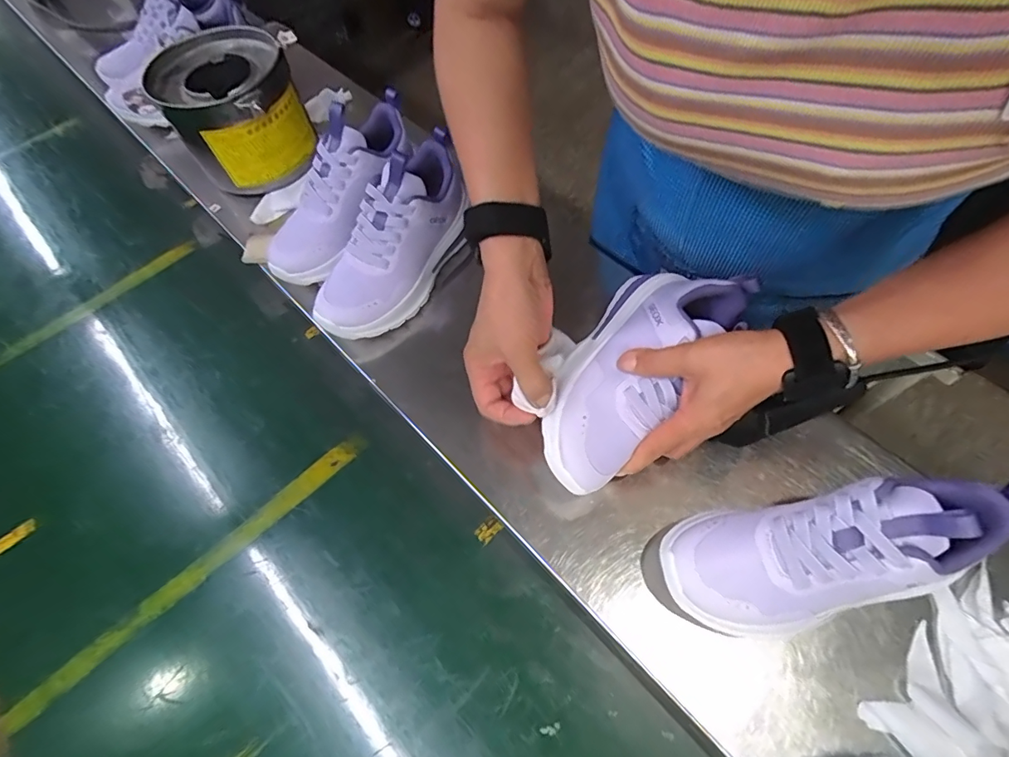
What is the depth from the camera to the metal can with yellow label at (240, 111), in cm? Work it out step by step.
Edge pixels: (200, 32), (270, 192)
Actual span parallel to the image plane ~ 19.9 cm
Span in pixels = sqrt((270 - 200)**2 + (192 - 32)**2) = 175 px
Focal length ~ 480 px
Distance from the camera = focal length * actual span / span in pixels = 480 * 19.9 / 175 = 54.6 cm
